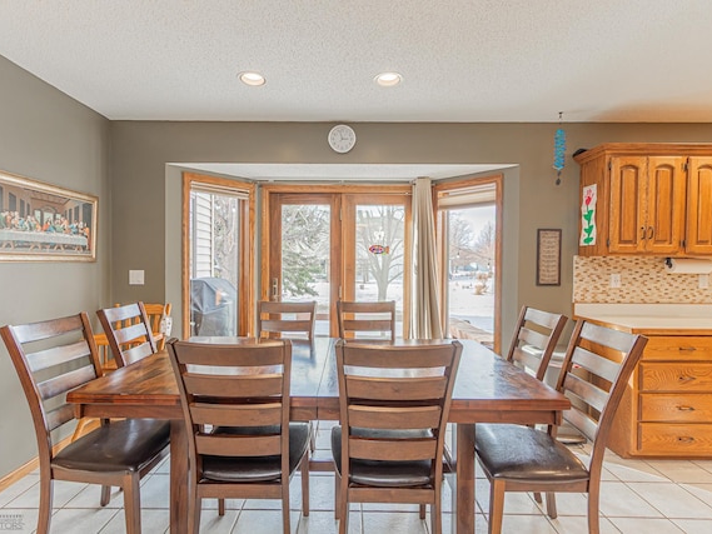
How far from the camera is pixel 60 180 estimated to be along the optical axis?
2.76m

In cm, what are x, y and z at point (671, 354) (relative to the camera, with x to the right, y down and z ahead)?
(206, 57, 268)

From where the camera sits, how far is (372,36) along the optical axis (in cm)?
212

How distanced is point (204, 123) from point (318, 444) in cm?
271

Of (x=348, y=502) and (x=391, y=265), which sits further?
(x=391, y=265)

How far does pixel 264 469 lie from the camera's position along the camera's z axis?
158 cm

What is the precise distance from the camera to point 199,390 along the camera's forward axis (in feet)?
4.78

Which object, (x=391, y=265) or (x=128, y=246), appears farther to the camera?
(x=391, y=265)

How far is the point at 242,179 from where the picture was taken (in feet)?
12.8

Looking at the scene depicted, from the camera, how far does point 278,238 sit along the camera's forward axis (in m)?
4.12

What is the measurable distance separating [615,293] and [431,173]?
1.84 meters

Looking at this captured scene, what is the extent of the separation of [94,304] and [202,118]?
1.72m

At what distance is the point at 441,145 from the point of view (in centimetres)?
339

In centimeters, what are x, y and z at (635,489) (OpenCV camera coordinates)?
(163, 130, 239)

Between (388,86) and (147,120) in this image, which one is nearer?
(388,86)

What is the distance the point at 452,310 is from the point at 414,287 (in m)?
0.47

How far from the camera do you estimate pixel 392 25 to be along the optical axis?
202 cm

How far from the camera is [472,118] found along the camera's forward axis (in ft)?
10.8

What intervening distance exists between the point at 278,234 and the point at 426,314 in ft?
5.51

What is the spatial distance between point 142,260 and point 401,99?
2443 mm

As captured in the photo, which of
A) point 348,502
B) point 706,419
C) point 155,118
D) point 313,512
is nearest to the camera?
point 348,502

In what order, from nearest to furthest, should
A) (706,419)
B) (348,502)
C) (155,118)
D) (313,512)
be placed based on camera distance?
(348,502) < (313,512) < (706,419) < (155,118)

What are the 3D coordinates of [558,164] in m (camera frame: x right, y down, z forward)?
(1.62, -0.82, 3.26)
